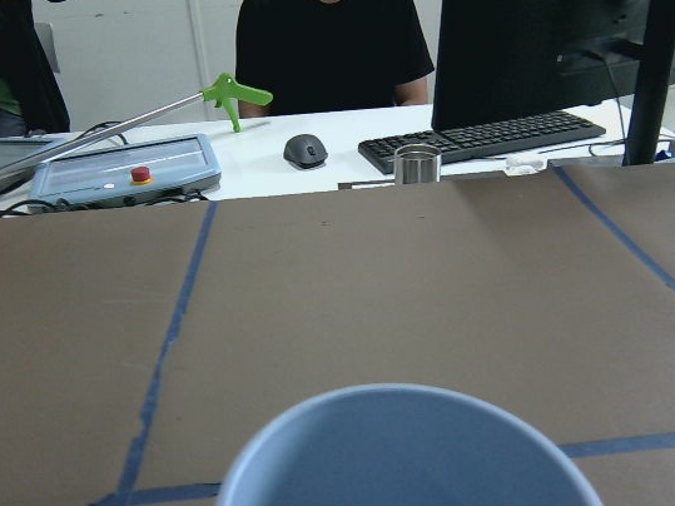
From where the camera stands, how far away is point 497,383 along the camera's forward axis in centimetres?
37.5

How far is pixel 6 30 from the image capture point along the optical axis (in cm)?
148.2

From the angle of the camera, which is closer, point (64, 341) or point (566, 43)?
point (64, 341)

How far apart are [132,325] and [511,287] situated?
1.004ft

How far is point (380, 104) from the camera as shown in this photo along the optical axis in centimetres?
151.2

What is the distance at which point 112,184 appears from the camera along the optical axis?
3.015ft

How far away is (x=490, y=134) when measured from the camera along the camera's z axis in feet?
3.443

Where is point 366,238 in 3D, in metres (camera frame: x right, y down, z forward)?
(0.028, -0.014, 0.561)

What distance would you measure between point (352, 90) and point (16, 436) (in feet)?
4.126

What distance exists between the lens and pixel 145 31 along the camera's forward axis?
7.645 feet

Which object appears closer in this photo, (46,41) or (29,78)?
(29,78)

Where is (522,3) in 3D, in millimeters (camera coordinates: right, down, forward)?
(215, -290, 671)

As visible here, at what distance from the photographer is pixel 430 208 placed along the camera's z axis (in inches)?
24.09

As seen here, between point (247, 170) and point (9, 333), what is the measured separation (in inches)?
23.86

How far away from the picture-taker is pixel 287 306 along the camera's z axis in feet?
1.536

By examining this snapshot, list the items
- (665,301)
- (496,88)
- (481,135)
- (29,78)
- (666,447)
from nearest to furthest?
(666,447), (665,301), (496,88), (481,135), (29,78)

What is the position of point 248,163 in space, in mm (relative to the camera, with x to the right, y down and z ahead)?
(-160, -162, 1049)

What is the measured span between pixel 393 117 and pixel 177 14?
145.9cm

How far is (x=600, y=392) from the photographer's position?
36.2 cm

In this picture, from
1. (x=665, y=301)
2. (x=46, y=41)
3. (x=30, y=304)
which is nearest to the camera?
(x=665, y=301)

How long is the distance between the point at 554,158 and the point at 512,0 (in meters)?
0.366

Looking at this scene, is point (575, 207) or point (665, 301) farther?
point (575, 207)

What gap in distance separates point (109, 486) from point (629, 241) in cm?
46.7
